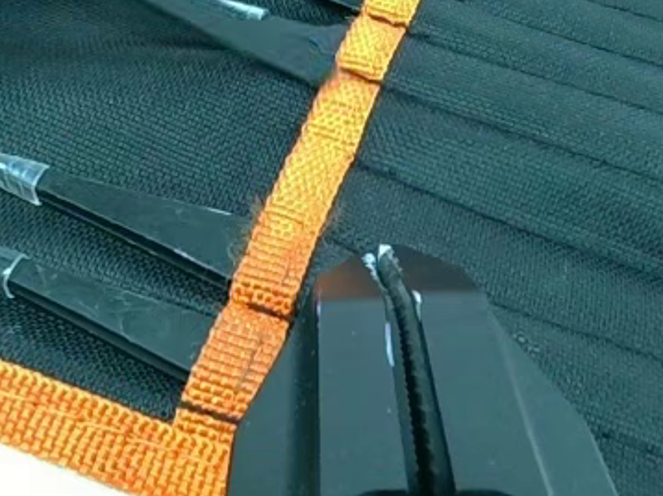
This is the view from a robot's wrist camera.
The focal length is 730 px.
> Does pixel x=200, y=437 lie beyond 0.06 meters of the camera? Answer yes or no.
yes
> what depth is pixel x=26, y=119 at
(in metres)
0.116
> Find the distance between pixel x=178, y=41 and the camera. (in metres)
0.129
> How far back from the lens is pixel x=658, y=450, in metres?
0.097
> Guess how far pixel x=337, y=43 is from the lens. (in metres)
0.129
> Roughly how far is pixel x=337, y=43 from pixel x=200, y=437 in the actual scene, in metres?
0.073
> Depth of pixel x=419, y=58 from the viewer, in metres?
0.129
> Pixel x=476, y=393 is how far from the camera, in metres?
0.066
